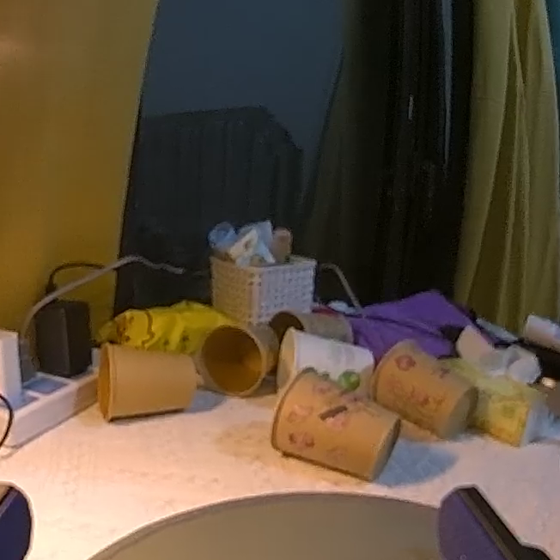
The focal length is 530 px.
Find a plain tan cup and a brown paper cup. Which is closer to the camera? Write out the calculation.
Plain tan cup: at (235, 353), depth ≈ 53.2 cm
Brown paper cup: at (326, 427), depth ≈ 36.8 cm
Compare the depths: 36.8 < 53.2
Answer: brown paper cup
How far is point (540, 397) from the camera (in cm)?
41.5
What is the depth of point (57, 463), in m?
0.382
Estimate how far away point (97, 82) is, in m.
0.427
